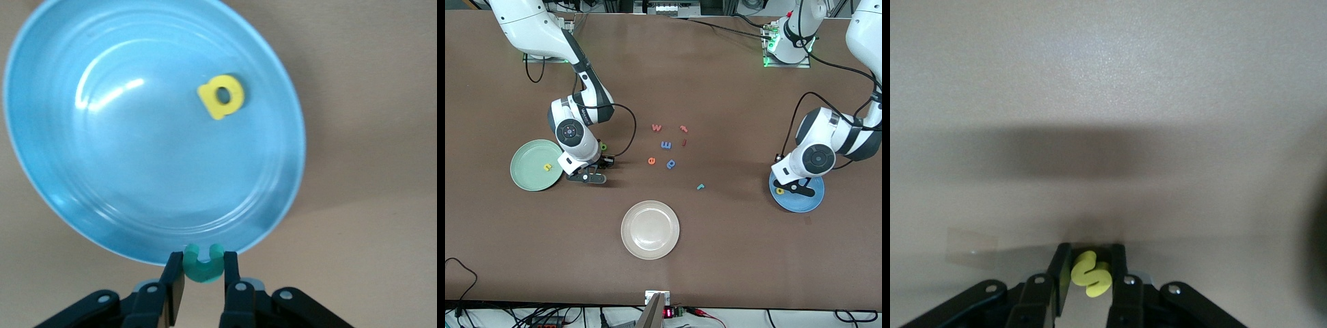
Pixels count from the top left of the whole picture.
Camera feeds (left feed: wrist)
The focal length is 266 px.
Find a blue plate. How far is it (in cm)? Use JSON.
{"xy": [83, 171], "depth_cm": 20.3}
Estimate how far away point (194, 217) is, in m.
0.21
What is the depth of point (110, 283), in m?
0.27
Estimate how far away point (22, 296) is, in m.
0.30
